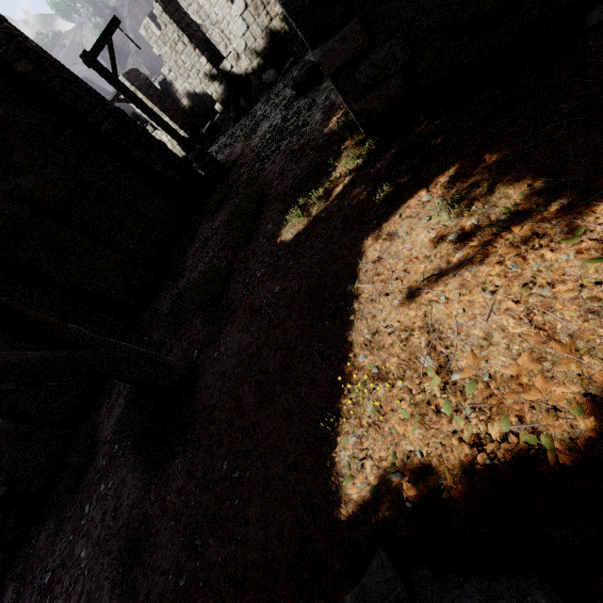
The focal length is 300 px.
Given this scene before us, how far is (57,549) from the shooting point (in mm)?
5230

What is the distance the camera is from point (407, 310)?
2902 millimetres

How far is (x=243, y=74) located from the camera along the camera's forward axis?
49.3 feet

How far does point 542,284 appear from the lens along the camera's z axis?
225cm

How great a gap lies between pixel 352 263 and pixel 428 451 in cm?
229

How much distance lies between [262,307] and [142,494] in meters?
3.18

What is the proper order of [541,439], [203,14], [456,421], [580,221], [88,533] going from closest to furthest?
1. [541,439]
2. [456,421]
3. [580,221]
4. [88,533]
5. [203,14]

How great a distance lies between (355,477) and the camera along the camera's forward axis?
2.43 m

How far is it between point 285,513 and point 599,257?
10.4ft

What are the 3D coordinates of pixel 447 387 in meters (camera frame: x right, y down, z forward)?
(1.13, 0.67, 2.33)

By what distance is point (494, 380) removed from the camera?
2148 millimetres

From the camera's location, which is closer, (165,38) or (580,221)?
(580,221)

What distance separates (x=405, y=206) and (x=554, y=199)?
147 cm

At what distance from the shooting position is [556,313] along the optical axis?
2.10 m

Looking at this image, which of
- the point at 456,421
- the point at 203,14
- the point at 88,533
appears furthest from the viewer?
the point at 203,14

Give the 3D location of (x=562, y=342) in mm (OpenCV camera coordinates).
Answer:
(1709, 269, 1978)

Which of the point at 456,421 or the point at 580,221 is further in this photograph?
the point at 580,221

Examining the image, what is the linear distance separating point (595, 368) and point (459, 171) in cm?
243

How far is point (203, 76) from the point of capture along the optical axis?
1518 cm

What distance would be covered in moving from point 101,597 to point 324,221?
584cm

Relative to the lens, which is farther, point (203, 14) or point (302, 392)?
point (203, 14)

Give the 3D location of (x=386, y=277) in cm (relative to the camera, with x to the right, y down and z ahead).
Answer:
(94, -26, 331)

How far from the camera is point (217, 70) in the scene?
14.8 metres
